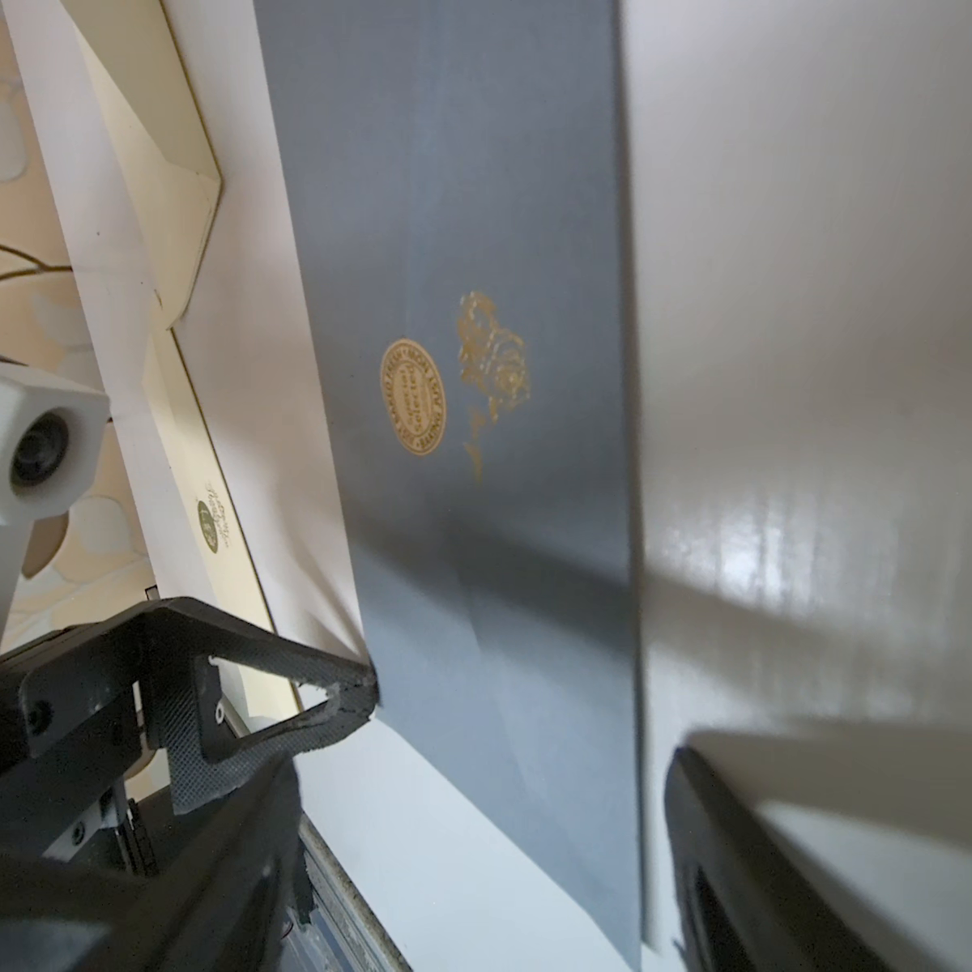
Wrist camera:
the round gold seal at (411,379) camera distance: 13 cm.
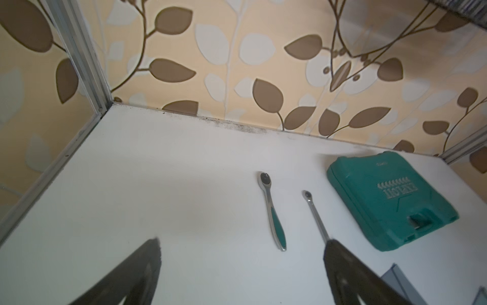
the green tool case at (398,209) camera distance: 35 cm.
